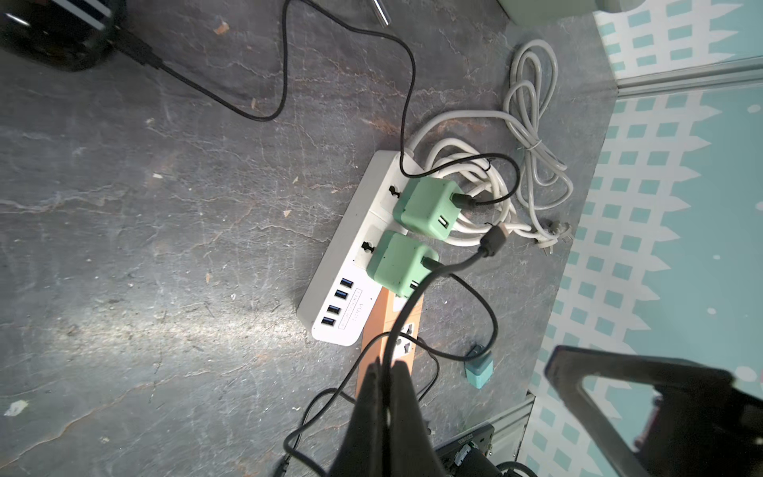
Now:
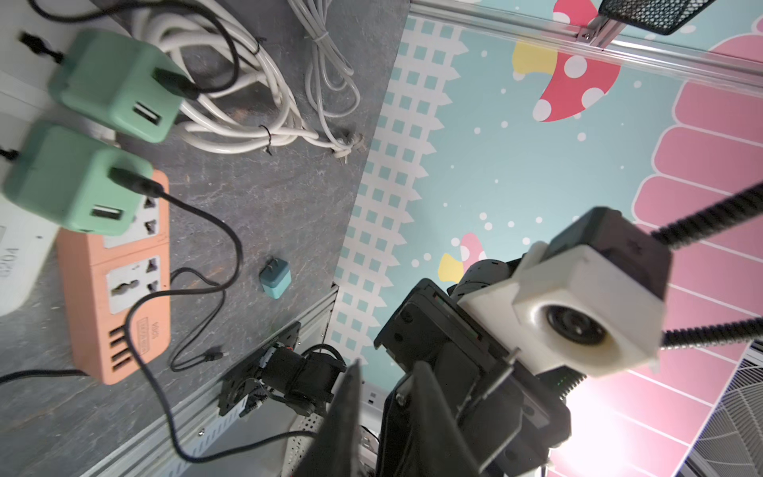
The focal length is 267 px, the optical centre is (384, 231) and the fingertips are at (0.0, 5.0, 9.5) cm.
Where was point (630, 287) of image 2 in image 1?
out of view
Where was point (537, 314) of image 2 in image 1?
out of view
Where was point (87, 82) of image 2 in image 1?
[415, 207]
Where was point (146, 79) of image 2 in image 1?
[447, 201]
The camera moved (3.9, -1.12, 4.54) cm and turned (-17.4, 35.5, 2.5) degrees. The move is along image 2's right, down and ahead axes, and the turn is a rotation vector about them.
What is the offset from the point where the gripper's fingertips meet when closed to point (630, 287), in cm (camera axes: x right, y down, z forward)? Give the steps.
Same point in image 1: out of view, so can't triangulate
Estimated depth ≈ 8.6 cm
Right of the camera = (x - centre x) × depth / focal length = (630 - 384) × 8.6 / 267 = 7.9 cm
Down from the camera = (y - centre y) × depth / focal length = (287 - 231) × 8.6 / 267 = 1.8 cm
From the fingertips = (right, down, depth) - fingertips = (7.9, 1.8, 8.6) - (0.0, 5.0, 9.5) = (7.9, -3.2, -0.9) cm
Between the fingers? no
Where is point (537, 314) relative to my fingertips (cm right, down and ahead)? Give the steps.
Same point in image 1: out of view, so can't triangulate
Estimated depth ≈ 9.8 cm
Right of the camera ≈ 5.6 cm
Down from the camera ≈ 2.9 cm
From the fingertips = (right, down, depth) - fingertips = (5.6, 2.9, 9.8) - (0.0, 5.0, 9.5) = (5.6, -2.1, 0.3) cm
Between the fingers? no
